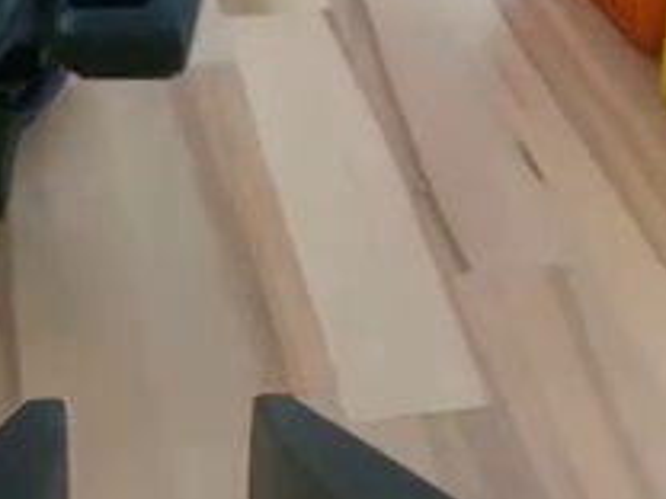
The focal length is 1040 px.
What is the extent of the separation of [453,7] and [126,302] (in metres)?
0.210

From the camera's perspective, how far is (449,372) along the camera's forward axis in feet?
1.058

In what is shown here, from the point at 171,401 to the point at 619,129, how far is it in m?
0.203

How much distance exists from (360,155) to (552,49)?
10.4cm

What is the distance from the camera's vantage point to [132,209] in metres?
0.354

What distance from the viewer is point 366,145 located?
390 millimetres

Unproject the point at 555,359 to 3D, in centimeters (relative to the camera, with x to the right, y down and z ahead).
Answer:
(6.2, 3.3, 33.1)

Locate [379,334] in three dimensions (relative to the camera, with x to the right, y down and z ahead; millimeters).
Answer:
(12, 26, 329)

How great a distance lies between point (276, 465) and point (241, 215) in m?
0.266

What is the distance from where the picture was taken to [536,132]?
40.5 cm

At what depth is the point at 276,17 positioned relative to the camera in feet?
1.454

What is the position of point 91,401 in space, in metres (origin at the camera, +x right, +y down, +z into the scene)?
(-0.070, 0.045, 0.297)

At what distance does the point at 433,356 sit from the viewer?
326 mm

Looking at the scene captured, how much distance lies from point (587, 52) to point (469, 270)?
0.135m

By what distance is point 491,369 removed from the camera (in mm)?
325

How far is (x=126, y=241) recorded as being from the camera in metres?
0.343

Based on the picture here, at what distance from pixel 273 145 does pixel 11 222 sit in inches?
3.95

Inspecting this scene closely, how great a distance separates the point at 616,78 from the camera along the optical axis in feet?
1.421
